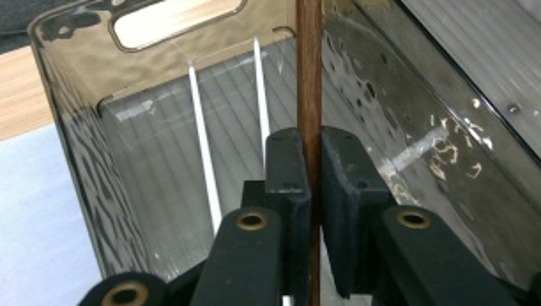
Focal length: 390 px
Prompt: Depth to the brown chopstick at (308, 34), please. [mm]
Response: ~94 millimetres.

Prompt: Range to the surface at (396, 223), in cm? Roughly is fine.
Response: ~7 centimetres.

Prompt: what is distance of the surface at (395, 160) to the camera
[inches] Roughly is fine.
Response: ~9 inches.

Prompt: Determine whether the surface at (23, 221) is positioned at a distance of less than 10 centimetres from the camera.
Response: No.

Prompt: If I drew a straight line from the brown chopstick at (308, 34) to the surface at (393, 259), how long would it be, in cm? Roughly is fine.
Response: ~6 centimetres.

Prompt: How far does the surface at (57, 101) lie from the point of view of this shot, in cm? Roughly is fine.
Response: ~17 centimetres.

